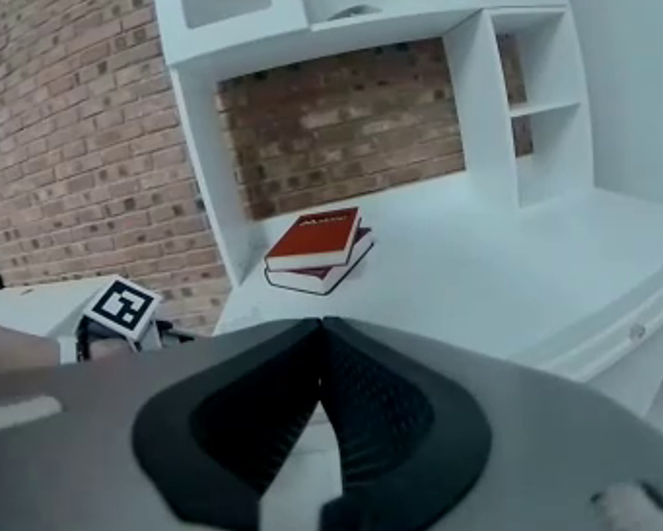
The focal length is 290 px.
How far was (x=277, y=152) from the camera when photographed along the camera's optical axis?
2.698ft

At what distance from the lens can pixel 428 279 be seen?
0.542 metres

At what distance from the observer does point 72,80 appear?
0.645 meters

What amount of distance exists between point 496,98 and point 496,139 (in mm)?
101

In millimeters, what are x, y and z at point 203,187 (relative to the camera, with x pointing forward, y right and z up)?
(564, -268, 151)

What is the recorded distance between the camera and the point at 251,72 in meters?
0.658

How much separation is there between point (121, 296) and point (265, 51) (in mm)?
549

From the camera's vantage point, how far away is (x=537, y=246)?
20.59 inches

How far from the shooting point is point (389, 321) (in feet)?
1.535

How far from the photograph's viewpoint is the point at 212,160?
61.7 cm

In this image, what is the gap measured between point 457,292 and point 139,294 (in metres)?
0.458

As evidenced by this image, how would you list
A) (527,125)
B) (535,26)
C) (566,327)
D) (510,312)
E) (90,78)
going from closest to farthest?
1. (566,327)
2. (510,312)
3. (535,26)
4. (90,78)
5. (527,125)

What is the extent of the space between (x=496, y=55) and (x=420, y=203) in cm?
44.5

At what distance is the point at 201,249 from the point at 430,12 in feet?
3.094

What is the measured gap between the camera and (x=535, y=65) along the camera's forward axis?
0.616 meters

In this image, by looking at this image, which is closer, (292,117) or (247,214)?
(292,117)

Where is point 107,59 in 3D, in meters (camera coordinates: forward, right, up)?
(0.631, -0.727, 0.599)

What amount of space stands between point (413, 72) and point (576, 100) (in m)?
0.473

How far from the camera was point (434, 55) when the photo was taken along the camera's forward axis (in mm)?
717

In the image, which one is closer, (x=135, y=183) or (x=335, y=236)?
(x=335, y=236)

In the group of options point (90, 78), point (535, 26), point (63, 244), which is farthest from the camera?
point (63, 244)

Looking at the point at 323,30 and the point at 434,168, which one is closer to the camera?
the point at 323,30

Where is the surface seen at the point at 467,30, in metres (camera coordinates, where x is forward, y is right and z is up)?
(0.516, 0.342, 0.540)
